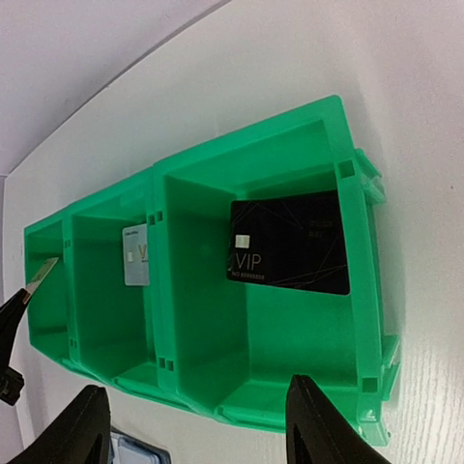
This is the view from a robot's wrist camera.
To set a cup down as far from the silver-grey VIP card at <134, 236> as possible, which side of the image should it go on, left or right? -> right
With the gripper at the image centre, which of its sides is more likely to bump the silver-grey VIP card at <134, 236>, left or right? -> left
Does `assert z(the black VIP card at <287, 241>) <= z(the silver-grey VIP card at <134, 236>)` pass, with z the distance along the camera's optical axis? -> yes
